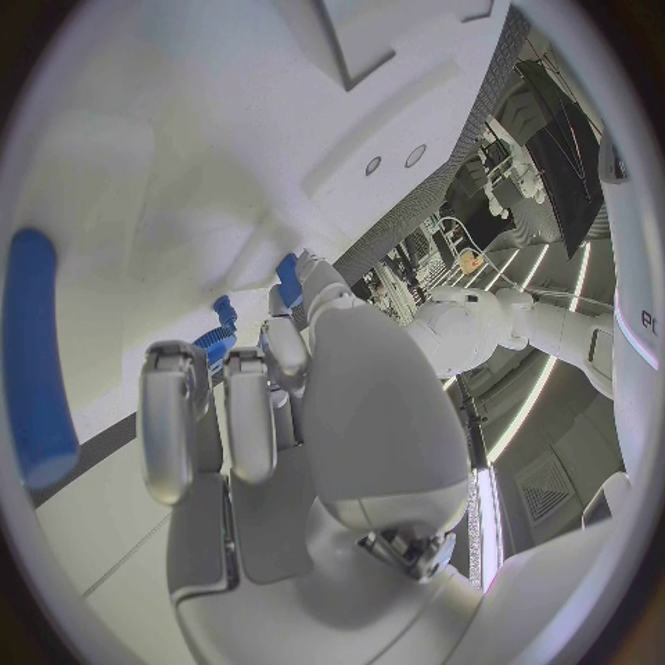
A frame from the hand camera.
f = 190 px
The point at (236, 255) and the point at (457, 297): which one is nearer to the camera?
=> It looks like the point at (236, 255) is nearer.
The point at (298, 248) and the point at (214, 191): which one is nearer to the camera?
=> It looks like the point at (214, 191) is nearer.
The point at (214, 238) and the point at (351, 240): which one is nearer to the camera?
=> It looks like the point at (214, 238) is nearer.
